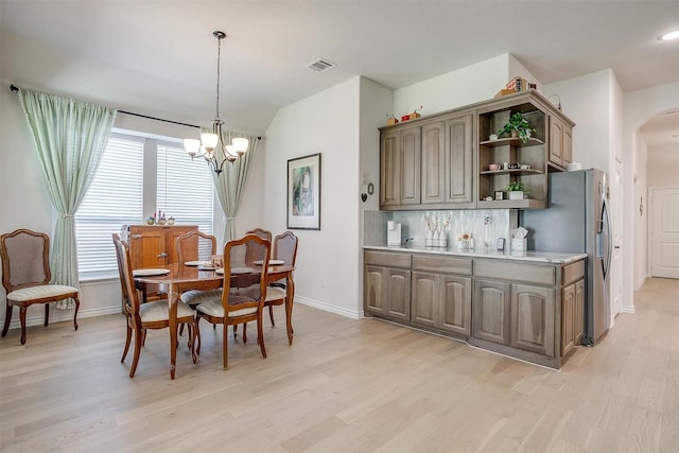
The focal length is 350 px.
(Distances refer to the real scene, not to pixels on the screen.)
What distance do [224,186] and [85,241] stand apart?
1925 mm

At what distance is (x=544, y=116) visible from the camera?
3.54 meters

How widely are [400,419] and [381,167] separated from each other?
317 cm

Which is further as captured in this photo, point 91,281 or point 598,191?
point 91,281

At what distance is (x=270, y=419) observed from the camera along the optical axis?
213 cm

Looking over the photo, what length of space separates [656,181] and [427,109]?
7.05 meters

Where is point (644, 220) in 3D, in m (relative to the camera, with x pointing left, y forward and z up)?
(-6.65, 7.71, 0.14)

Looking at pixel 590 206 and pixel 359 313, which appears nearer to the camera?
pixel 590 206

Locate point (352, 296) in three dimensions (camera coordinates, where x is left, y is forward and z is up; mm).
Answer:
(-167, 4465, -884)

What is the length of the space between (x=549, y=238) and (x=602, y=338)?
3.84 ft

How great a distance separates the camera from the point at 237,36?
3.40m

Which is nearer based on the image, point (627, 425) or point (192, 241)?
point (627, 425)

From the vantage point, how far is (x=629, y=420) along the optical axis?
7.04 ft

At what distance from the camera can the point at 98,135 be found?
14.1ft

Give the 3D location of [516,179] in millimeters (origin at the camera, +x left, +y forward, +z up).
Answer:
(-1908, 3818, 504)

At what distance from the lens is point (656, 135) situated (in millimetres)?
6840

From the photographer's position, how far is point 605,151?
13.5 ft

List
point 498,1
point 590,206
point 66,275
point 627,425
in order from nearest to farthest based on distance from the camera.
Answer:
point 627,425 < point 498,1 < point 590,206 < point 66,275

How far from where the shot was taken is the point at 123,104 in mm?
4465

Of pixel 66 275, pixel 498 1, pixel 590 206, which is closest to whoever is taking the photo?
pixel 498 1

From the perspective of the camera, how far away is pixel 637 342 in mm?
3559

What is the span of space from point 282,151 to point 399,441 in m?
4.56

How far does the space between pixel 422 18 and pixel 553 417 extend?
10.4 feet
